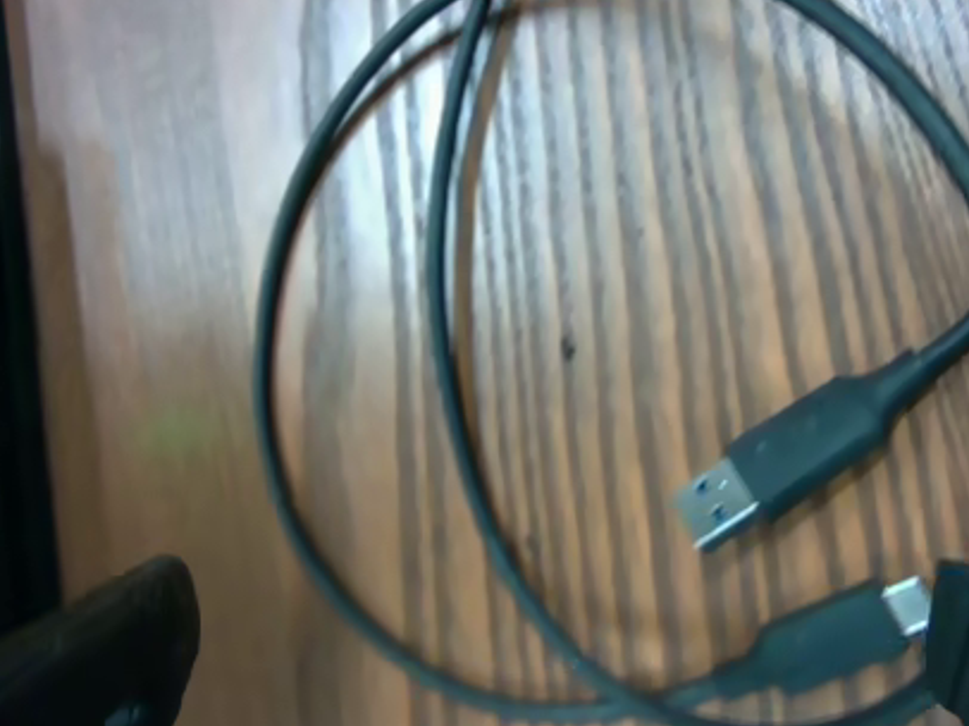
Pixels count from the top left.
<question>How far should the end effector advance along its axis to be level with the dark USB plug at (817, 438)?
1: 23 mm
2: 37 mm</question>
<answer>2</answer>
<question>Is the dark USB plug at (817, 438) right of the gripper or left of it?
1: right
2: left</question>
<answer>1</answer>
